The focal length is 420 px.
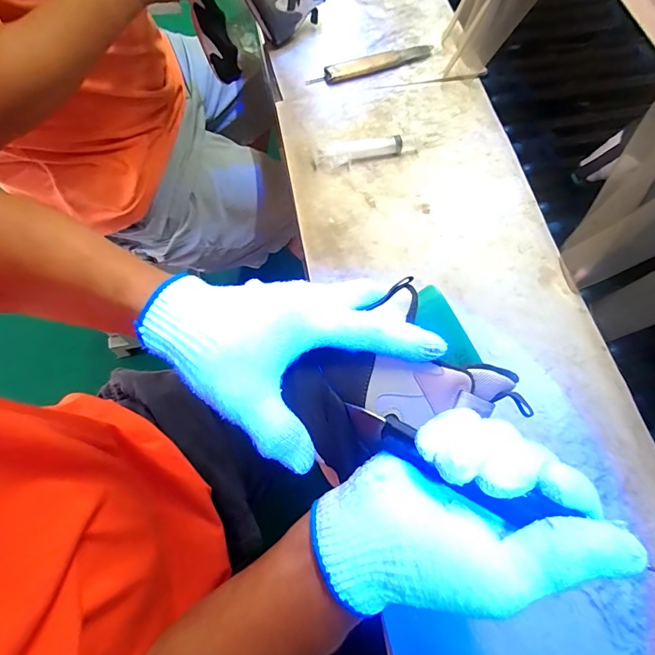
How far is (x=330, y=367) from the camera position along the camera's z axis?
27.8 cm

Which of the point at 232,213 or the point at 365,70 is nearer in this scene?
the point at 365,70

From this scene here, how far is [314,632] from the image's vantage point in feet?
0.800

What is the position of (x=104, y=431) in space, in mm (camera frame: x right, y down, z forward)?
(-217, 101, 410)

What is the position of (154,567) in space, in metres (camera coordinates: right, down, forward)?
(-0.142, 0.197, 0.346)

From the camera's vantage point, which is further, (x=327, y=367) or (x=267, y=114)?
(x=267, y=114)

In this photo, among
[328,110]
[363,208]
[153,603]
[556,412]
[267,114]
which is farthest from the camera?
[267,114]

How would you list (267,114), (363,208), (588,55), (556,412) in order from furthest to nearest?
(267,114), (588,55), (363,208), (556,412)

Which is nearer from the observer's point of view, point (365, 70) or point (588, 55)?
point (365, 70)

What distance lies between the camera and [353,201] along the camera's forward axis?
0.520 meters

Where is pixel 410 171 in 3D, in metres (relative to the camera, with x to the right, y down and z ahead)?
(0.107, -0.201, 0.543)

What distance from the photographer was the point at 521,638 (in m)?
0.352

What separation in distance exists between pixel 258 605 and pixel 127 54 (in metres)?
0.661

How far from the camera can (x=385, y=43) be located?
0.648 metres

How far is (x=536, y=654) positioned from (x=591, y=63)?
0.847 meters

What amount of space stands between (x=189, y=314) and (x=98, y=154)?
501mm

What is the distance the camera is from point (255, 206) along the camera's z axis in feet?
2.431

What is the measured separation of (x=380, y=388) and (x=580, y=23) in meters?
0.839

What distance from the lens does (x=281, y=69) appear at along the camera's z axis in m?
0.615

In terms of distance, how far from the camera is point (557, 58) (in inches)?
27.78

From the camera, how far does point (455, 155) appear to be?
0.555 m

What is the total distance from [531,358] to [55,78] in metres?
0.565

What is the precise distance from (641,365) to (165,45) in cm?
84.0
